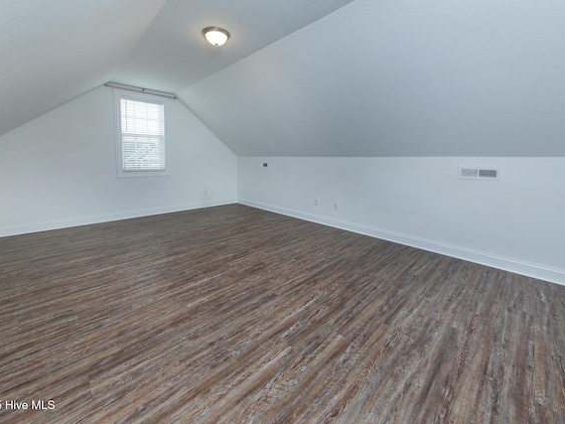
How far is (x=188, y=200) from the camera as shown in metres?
5.99

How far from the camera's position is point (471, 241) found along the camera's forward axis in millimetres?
3292

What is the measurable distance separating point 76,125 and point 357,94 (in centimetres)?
434

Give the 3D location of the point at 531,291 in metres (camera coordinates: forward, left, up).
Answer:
(2.56, -2.34, -0.74)

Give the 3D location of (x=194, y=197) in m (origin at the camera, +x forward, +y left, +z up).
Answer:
(6.08, 1.96, 0.33)

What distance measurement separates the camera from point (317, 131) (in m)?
4.19

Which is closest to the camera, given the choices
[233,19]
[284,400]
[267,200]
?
[284,400]

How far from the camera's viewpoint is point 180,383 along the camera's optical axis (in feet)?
4.72

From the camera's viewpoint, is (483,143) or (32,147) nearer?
(483,143)

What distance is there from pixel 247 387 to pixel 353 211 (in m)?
3.46

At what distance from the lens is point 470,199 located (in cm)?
326

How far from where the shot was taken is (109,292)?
2380 mm

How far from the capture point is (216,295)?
236 centimetres

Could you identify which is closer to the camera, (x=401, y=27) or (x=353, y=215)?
(x=401, y=27)

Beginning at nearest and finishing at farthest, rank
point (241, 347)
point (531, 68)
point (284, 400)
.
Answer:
point (284, 400) → point (241, 347) → point (531, 68)

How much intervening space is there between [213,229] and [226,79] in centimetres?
231

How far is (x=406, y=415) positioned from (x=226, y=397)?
2.84 ft

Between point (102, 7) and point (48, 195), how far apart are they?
12.3 feet

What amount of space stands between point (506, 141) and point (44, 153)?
6.05 m

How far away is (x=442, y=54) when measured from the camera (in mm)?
2307

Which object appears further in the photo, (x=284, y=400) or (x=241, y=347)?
(x=241, y=347)

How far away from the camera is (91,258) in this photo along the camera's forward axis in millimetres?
3144

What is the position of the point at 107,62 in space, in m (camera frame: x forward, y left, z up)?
(3.08, 1.96, 1.69)
